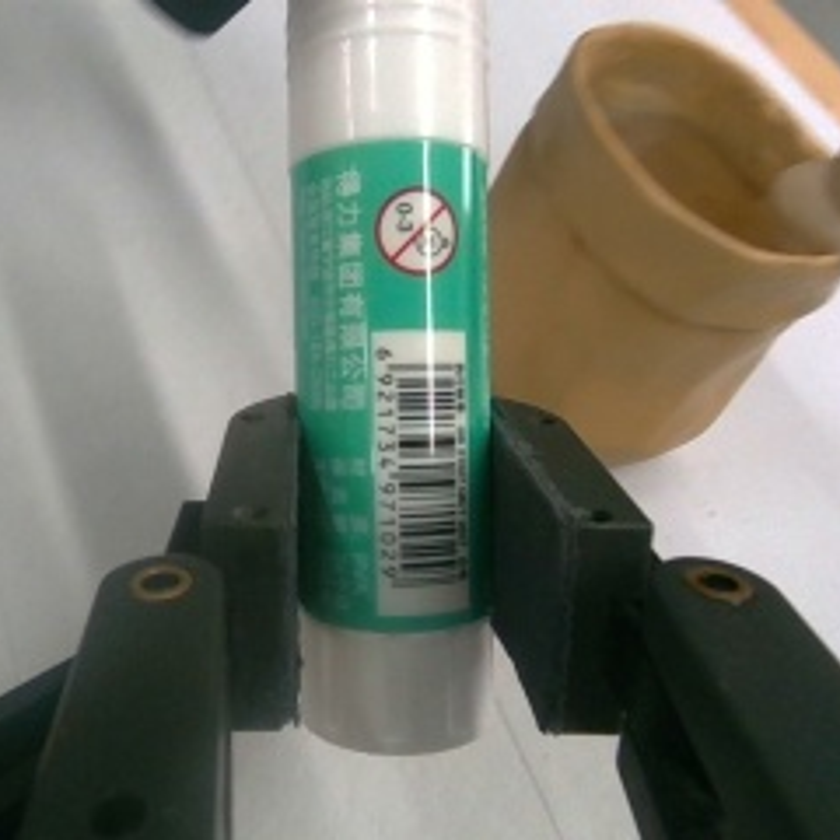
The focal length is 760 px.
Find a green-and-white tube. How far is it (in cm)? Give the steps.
Location: (383, 54)
Opposite edges: (299, 377), (488, 374)
Apparent span = √((488 - 299)² + (377 - 374)²) = 189 px
True span ≈ 2.3 cm
Depth = focal length × true span / apparent span = 760 × 2.3 / 189 = 9.2 cm
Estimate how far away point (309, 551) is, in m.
0.095
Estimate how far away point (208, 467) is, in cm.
17.6
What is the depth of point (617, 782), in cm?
16.3
